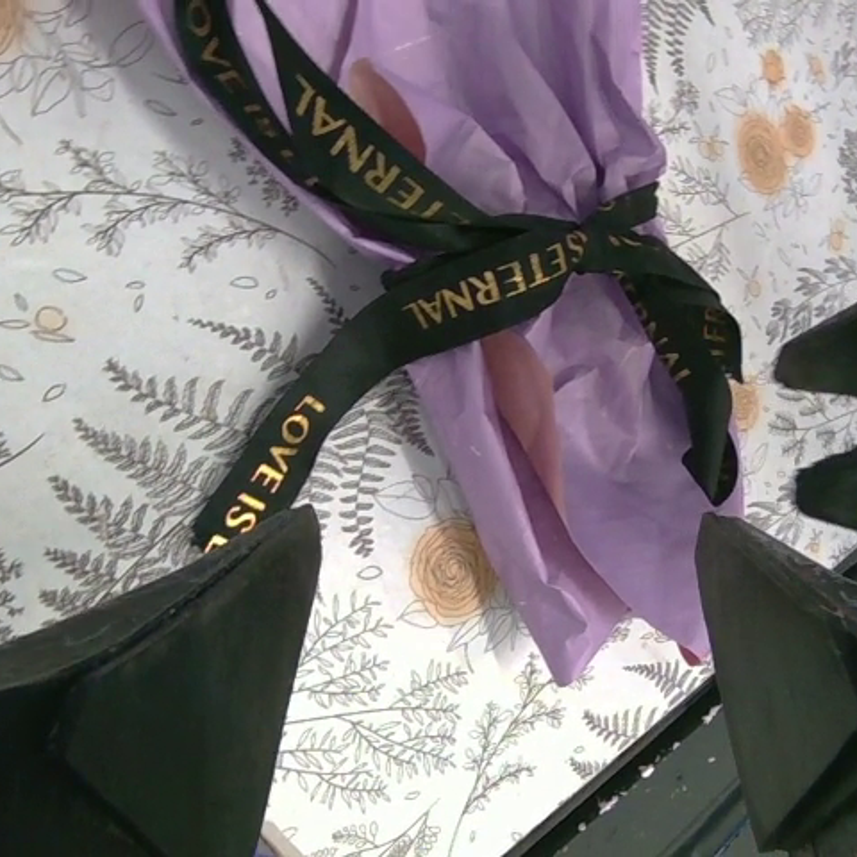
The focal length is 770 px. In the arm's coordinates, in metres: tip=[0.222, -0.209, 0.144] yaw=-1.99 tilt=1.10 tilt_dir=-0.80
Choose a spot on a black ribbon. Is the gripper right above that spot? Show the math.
Black ribbon: pixel (497, 266)
Where the gripper would land: (279, 527)
Gap right in the image: about 0.040 m
Gap up in the image: about 0.078 m
Image right, in the arm's axes = (cos(yaw), sin(yaw)) = (cos(-1.99), sin(-1.99)) = (-0.407, -0.913)
Image up, in the arm's axes = (-sin(yaw), cos(yaw)) = (0.913, -0.407)
Move = gap right * image right + gap up * image up = 0.040 * (-0.407, -0.913) + 0.078 * (0.913, -0.407) = (0.055, -0.068) m
Goal = tip + move = (0.222, -0.209) + (0.055, -0.068) = (0.277, -0.277) m
Length of the move = sqrt(0.055^2 + (-0.068)^2) = 0.087 m
Lined up (within 0.02 m)? 0.087 >= 0.02, so no
